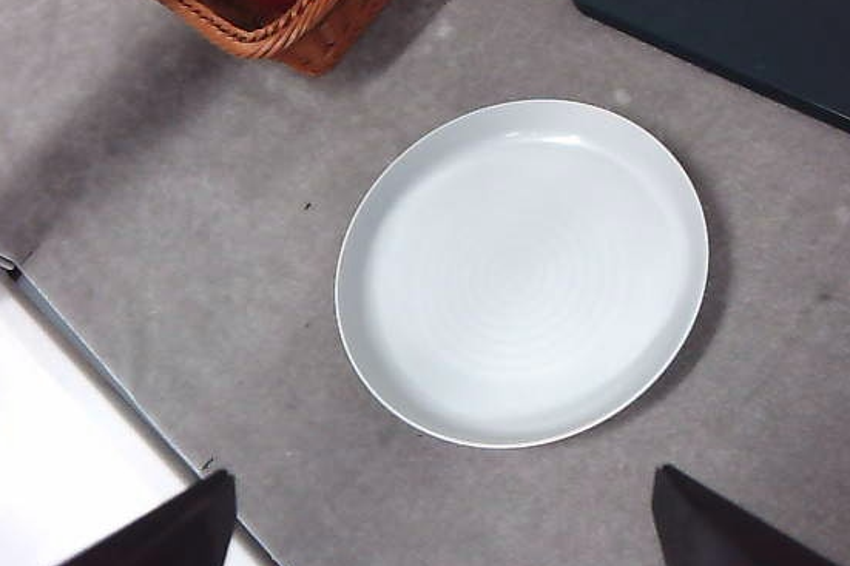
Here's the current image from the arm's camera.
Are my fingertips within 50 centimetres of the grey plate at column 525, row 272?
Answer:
yes
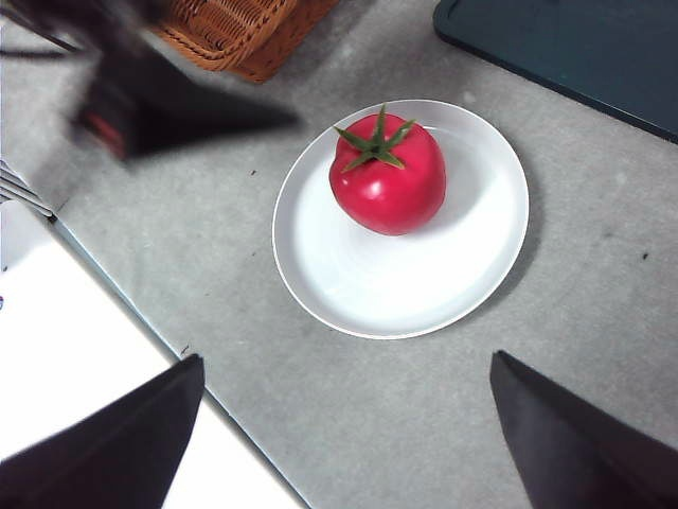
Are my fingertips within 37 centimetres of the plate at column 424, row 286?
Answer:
yes
